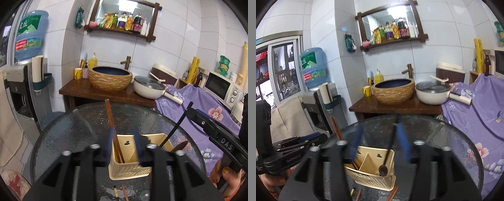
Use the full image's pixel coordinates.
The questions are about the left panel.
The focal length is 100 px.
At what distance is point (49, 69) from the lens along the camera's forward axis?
1.892 ft

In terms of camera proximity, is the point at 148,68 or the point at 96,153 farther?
the point at 148,68

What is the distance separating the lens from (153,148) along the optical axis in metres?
0.07

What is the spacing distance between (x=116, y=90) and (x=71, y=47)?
576mm

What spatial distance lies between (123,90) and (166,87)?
16.17 inches

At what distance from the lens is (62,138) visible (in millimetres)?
305

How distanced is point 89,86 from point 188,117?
30.35 inches

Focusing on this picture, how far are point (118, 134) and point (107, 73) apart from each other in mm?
700

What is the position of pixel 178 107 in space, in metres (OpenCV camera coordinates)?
(0.456, 0.026, 0.698)

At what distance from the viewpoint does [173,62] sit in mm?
1005

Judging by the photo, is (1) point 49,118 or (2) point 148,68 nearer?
(1) point 49,118

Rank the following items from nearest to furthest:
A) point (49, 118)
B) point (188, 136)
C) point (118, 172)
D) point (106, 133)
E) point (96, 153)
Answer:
point (96, 153)
point (118, 172)
point (106, 133)
point (188, 136)
point (49, 118)

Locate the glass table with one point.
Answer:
[69, 131]

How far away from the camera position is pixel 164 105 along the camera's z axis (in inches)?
29.54

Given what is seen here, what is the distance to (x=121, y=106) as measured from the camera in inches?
23.55

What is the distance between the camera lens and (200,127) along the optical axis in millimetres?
570

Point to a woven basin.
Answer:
(111,79)

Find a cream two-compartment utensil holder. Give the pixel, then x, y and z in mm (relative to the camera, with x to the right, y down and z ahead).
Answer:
[130,168], at (14, 134, 163)

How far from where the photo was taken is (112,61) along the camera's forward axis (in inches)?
38.52

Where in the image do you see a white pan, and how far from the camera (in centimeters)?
[149,89], 69.3 centimeters

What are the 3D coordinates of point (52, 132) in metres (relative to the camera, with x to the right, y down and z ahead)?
(-0.303, 0.121, 0.309)

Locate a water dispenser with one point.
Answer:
[21,86]
